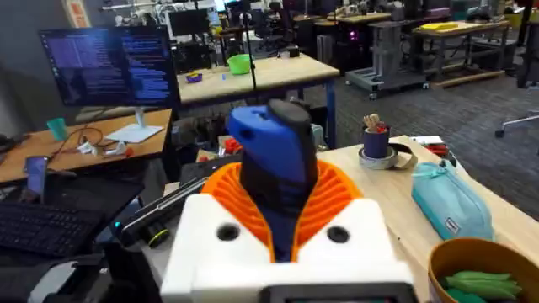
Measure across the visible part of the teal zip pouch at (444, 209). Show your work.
Real size ≈ 10.3 cm
Opposite edges: (428, 221), (473, 190)
Apparent size = √((473 - 428)² + (221 - 190)²) = 55 px
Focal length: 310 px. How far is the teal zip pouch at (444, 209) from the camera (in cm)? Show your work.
Distance = focal length · real size / apparent size = 310 · 10.3 / 55 = 58.1 cm
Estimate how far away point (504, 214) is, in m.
0.63
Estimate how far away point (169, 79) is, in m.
1.19
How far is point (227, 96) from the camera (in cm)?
165.5
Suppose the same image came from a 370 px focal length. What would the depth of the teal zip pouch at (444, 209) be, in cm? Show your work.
Distance = focal length · real size / apparent size = 370 · 10.3 / 55 = 69.3 cm
